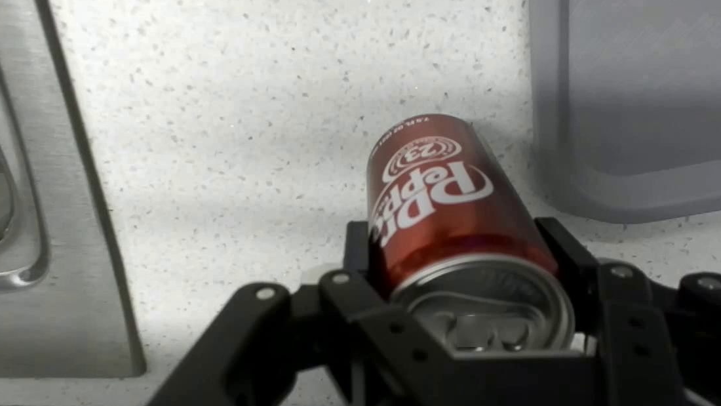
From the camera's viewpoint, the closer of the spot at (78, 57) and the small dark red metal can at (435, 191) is the small dark red metal can at (435, 191).
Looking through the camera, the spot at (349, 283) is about 12.0cm away.
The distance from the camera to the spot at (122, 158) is 24.8cm.
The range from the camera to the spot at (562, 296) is 13.0cm.
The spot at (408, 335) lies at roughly 9.2cm from the camera.
